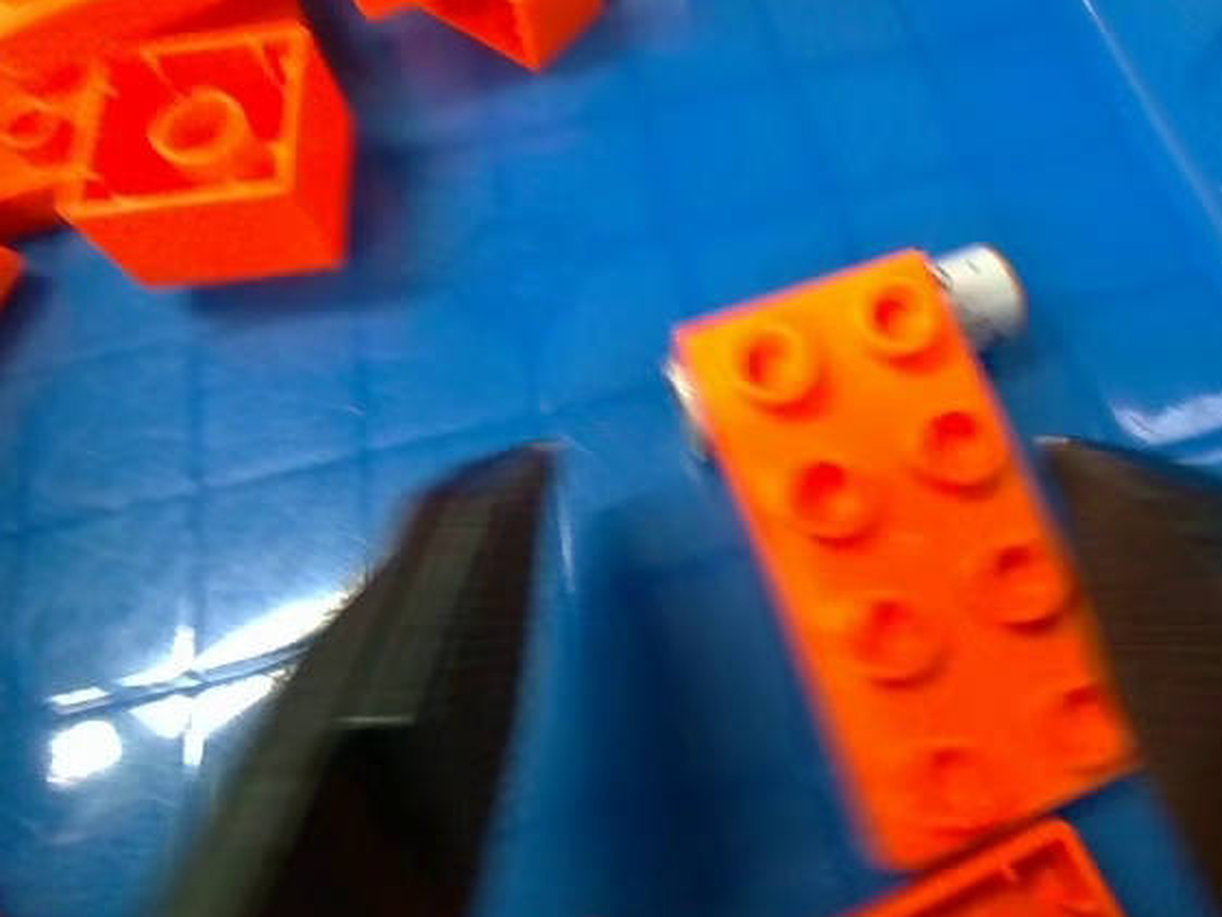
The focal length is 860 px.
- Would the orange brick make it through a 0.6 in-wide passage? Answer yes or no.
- No
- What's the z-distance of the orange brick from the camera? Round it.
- Somewhere near 4 in.
